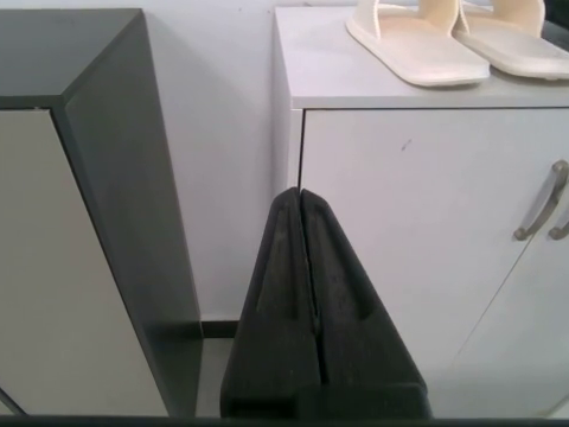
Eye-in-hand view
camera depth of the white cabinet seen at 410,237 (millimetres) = 397
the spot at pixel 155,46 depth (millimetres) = 519
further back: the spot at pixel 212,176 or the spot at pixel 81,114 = spot at pixel 212,176
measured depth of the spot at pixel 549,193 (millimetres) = 376
